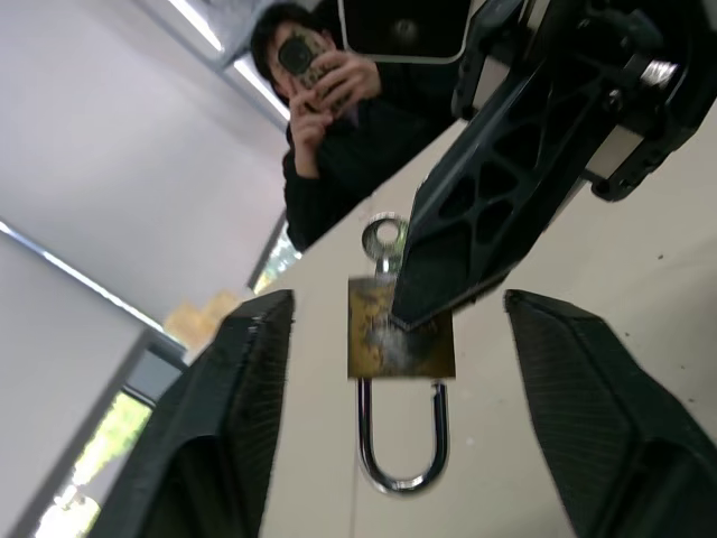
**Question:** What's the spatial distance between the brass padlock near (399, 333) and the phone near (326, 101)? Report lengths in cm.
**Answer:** 82.4 centimeters

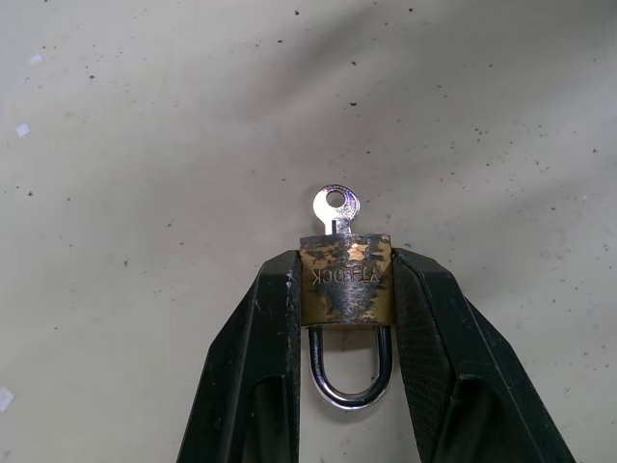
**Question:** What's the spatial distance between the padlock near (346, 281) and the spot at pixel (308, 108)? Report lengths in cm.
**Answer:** 5.9 centimeters

